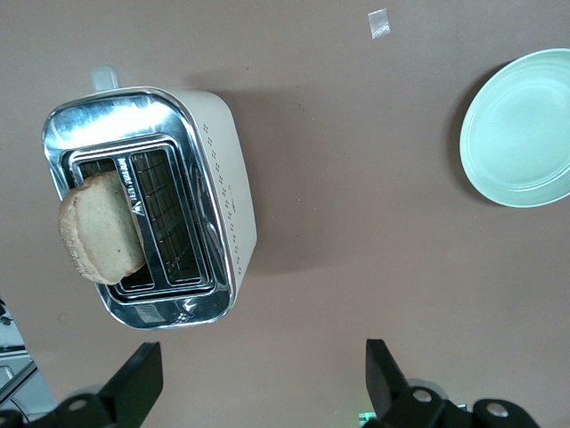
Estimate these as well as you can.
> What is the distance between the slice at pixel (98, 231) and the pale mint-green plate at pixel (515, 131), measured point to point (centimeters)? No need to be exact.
52 cm
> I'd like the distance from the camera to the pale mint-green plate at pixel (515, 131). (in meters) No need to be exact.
0.46 m
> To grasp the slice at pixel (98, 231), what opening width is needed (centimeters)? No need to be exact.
7 cm
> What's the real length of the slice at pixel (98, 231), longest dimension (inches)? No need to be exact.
4 in
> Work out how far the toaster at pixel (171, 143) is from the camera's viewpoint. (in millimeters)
311 mm
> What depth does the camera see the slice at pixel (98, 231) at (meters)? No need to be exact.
0.32 m
